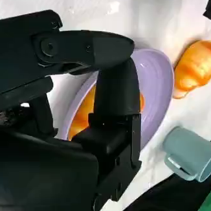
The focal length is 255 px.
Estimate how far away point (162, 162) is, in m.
0.554
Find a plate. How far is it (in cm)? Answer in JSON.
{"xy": [157, 96], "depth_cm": 38.7}
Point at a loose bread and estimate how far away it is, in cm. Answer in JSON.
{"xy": [198, 74], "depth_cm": 39.3}
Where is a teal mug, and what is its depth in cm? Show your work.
Pixel: (191, 154)
Edge pixels: (178, 175), (199, 136)
Span in pixels = sqrt((199 - 178)**2 + (175 - 136)**2) = 44 px
Real span ~ 8.6 cm
Distance = focal length * real span / span in pixels = 255 * 8.6 / 44 = 49.8 cm
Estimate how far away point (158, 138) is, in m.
0.488
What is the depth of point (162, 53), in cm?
32.2
